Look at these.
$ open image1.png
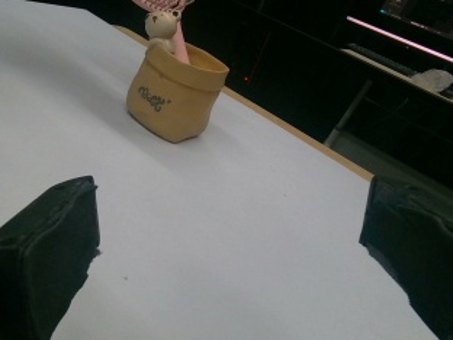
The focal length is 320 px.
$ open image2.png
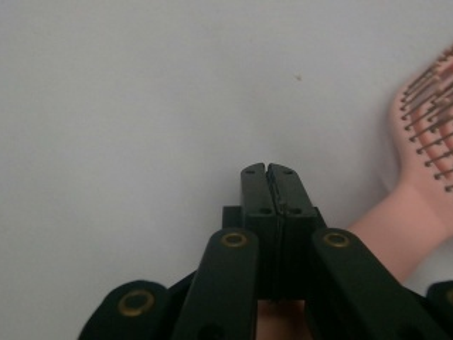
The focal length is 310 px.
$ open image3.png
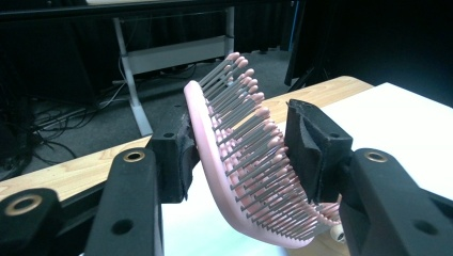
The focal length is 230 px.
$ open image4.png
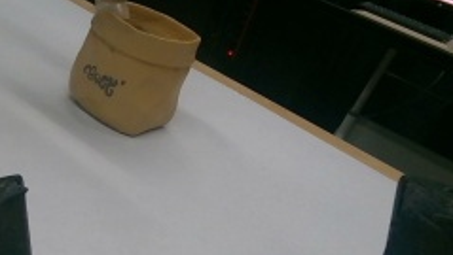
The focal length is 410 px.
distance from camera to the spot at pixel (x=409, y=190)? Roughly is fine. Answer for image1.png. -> approximately 8 cm
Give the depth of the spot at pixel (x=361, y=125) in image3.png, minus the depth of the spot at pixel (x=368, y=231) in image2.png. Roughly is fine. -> 31 cm
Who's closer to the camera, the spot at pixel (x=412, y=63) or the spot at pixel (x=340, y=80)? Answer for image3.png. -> the spot at pixel (x=340, y=80)
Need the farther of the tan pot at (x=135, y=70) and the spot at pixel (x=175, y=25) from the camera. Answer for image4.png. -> the spot at pixel (x=175, y=25)
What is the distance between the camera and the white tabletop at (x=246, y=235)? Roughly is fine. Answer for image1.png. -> approximately 23 cm
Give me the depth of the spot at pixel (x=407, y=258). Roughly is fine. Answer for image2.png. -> approximately 9 cm
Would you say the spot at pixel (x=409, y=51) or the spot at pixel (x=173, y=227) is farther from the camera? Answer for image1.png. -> the spot at pixel (x=409, y=51)
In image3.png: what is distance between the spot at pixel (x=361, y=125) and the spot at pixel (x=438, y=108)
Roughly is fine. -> approximately 18 cm
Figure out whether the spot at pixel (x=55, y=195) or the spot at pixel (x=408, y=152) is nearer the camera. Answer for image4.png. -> the spot at pixel (x=55, y=195)
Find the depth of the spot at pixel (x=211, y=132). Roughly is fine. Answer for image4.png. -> approximately 36 cm
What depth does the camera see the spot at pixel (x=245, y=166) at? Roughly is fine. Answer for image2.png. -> approximately 12 cm
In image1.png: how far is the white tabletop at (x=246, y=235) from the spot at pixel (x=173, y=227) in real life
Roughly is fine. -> approximately 6 cm
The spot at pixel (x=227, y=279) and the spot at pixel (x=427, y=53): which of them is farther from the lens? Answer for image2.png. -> the spot at pixel (x=427, y=53)
